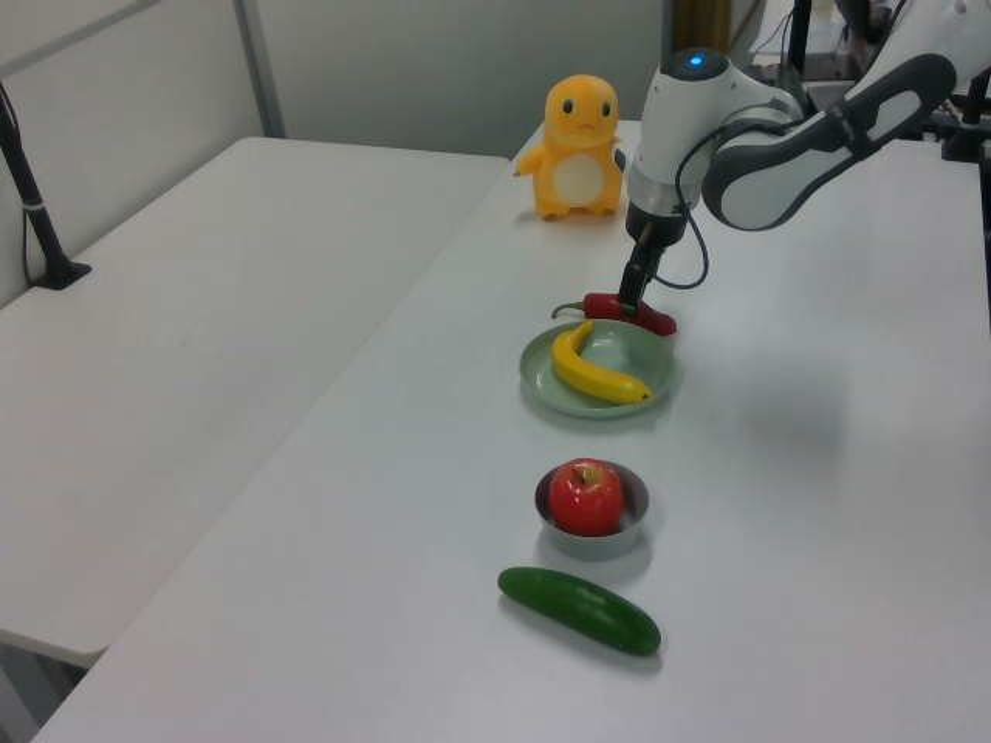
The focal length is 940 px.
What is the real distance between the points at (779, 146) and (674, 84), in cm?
13.4
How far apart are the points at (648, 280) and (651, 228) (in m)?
0.08
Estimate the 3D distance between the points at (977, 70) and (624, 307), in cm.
48.3
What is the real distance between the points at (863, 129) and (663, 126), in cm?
21.2
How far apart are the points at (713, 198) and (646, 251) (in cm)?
17.9
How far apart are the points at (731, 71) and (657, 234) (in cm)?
21.4
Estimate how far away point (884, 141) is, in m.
0.92
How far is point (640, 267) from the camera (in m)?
1.16
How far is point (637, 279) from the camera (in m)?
1.16
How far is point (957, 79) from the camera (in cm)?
88.8
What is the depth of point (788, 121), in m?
1.01
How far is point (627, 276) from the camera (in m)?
1.17
